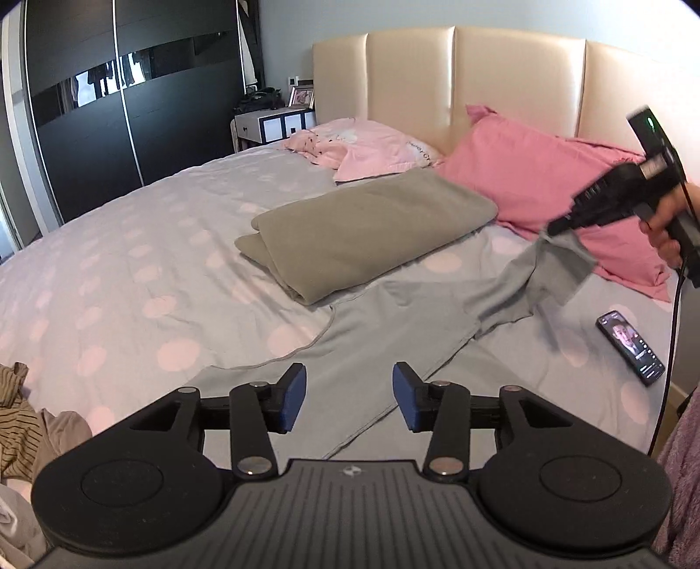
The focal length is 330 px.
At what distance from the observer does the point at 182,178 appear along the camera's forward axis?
3.851 ft

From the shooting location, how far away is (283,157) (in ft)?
4.09

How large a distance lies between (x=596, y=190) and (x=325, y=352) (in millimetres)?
381

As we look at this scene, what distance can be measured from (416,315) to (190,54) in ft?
7.71

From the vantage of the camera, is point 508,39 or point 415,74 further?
point 415,74

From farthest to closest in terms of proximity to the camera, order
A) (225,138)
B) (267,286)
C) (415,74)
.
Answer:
(225,138) → (415,74) → (267,286)

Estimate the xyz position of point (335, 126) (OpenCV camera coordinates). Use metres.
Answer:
(-0.074, -0.699, 1.280)

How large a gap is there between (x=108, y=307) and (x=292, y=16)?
6.575ft

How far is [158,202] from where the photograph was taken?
97.7 cm

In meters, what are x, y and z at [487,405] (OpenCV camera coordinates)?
(0.041, 0.036, 0.089)

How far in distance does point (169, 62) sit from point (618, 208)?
8.141 feet

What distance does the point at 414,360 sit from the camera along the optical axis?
407mm

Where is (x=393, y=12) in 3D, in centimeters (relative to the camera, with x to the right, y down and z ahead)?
(17.2, -115.8, 99.0)

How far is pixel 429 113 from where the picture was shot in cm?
105.1

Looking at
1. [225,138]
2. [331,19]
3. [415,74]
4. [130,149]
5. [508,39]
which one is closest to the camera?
[508,39]

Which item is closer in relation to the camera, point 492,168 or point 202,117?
point 492,168

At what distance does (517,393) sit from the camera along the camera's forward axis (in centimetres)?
8.8

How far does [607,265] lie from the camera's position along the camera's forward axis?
527 mm

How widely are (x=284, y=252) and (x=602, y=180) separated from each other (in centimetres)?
45.8

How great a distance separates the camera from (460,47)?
2.646 feet

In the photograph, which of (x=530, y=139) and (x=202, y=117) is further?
(x=202, y=117)

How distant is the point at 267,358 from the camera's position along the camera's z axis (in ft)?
1.40

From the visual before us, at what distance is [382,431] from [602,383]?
1.044ft
